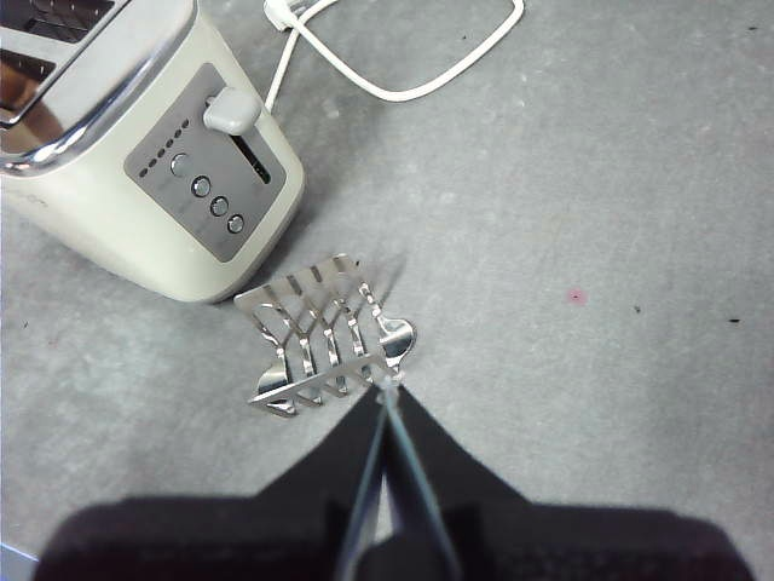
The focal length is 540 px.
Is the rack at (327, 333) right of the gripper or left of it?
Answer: left
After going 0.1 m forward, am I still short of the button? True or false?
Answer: true
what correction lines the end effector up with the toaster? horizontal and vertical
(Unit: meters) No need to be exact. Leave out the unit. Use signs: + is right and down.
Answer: (-0.15, -0.02)
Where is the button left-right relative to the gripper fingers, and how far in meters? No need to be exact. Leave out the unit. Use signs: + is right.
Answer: -0.11
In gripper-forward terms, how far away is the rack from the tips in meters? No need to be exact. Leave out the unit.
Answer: 0.24
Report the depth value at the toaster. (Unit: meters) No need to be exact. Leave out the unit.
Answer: 0.29
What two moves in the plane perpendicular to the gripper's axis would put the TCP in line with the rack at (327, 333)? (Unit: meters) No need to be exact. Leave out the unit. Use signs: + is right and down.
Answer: (-0.05, 0.10)
